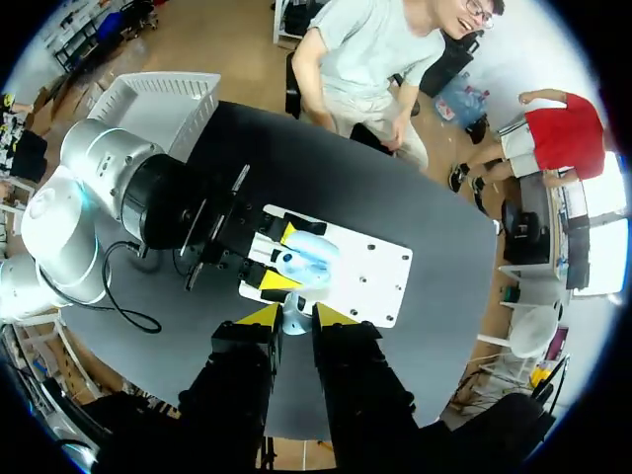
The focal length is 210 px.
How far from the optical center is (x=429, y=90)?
143.8cm

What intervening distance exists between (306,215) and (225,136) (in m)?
0.22

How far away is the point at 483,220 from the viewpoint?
1.464 ft

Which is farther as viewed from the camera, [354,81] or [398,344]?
[354,81]

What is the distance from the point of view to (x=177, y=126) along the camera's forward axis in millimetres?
343

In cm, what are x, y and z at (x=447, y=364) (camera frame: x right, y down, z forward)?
(38.2, 36.0, 37.2)

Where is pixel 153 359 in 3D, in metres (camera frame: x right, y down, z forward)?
(-0.302, 0.259, 0.273)

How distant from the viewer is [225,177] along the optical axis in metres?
0.35

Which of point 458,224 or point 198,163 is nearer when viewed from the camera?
point 198,163

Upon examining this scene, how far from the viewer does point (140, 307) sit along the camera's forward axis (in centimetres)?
28.5

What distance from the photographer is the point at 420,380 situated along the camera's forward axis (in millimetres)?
354

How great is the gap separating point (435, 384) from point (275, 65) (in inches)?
80.01

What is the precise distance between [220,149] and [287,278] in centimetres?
29.7

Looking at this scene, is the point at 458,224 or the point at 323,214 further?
the point at 458,224

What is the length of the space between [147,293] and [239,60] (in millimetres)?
1789

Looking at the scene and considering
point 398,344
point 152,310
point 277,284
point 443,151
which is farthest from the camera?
point 443,151

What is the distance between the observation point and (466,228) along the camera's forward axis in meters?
0.43

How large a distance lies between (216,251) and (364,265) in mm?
264

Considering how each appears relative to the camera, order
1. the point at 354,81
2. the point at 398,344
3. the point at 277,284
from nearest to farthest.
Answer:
the point at 277,284, the point at 398,344, the point at 354,81

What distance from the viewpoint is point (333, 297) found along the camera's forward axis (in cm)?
34.3

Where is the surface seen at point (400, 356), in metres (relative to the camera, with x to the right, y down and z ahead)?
(0.205, 0.271, 0.354)

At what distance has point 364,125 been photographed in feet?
2.30

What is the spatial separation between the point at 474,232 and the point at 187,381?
2.515ft
